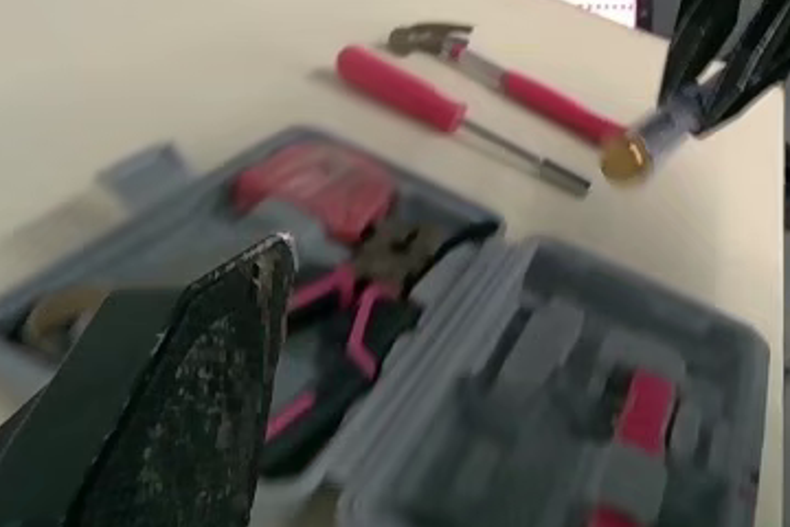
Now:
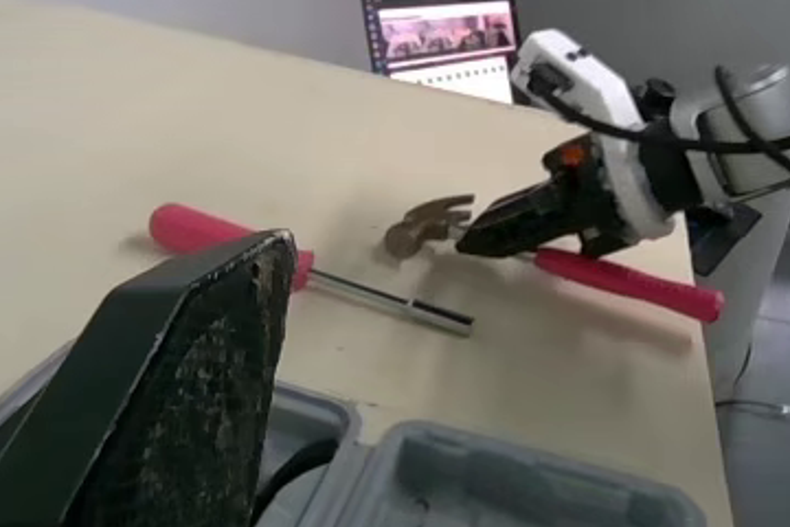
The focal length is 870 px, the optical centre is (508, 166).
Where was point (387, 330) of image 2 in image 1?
[521, 178]
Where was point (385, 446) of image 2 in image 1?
[523, 247]
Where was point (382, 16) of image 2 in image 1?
out of view
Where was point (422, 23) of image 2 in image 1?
out of view
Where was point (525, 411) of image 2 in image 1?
[628, 263]
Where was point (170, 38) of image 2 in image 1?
out of view
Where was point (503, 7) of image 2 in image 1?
out of view
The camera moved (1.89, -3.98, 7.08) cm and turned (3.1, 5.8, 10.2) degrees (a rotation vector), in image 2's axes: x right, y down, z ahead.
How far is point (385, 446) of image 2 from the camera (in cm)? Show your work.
Match in image 1: (523, 247)
Lens distortion: small
Without the rotation = (523, 247) rotated by (-3.1, -5.8, -10.2) degrees = (453, 299)
Shift in y = 299 - 446 = -147 px
Pixels from centre = 299 - 166 = 133 px
Depth = (focal length · move down - pixels from centre · move ahead) / shift = (870 · (-3.98) - 133 · 7.08) / (-147) = (-3462.6 - 941.64) / (-147) = -4404.24 / (-147) = 30.0 cm
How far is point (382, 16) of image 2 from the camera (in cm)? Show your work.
Match in image 1: out of view, so can't triangulate
Depth by eye ≈ 99.4 cm
